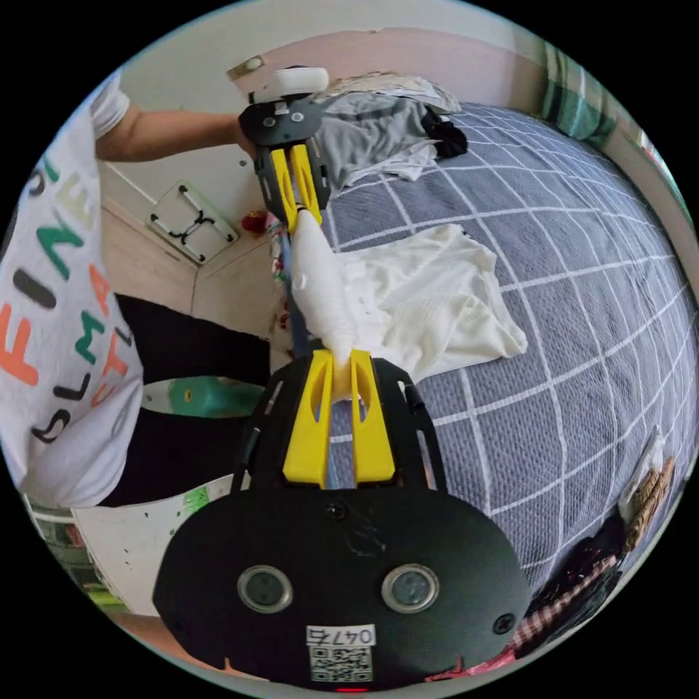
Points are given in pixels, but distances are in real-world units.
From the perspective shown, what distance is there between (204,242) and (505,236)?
1.701m

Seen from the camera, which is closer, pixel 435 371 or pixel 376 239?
pixel 435 371

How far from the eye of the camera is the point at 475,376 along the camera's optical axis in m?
0.274

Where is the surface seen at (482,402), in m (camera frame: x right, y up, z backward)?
(0.195, -0.074, -0.263)

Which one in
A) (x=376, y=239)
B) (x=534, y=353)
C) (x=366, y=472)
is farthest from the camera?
(x=376, y=239)

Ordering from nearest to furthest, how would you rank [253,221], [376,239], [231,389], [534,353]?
[534,353]
[376,239]
[231,389]
[253,221]

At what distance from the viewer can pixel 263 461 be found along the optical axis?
0.199ft

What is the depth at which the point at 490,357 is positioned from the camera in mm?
266

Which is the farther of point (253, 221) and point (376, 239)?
point (253, 221)

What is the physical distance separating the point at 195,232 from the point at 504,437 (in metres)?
1.809

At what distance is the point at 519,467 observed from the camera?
0.218 meters

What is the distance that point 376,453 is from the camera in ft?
0.213

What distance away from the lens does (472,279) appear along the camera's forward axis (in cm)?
28.9

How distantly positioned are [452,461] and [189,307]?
173.5 centimetres

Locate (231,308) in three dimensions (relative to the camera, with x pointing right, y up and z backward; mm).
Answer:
(-749, 276, -1128)

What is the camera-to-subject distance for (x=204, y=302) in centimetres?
120.8

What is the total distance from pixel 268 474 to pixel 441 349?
25.9 centimetres

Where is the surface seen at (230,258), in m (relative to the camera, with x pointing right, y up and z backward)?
(-0.870, 0.671, -1.219)

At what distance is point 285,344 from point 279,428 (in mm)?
316

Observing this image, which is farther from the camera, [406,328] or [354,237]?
[354,237]

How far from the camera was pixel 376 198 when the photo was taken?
1.231 feet

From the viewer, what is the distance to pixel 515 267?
28.0 cm

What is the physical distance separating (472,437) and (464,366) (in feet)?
0.353
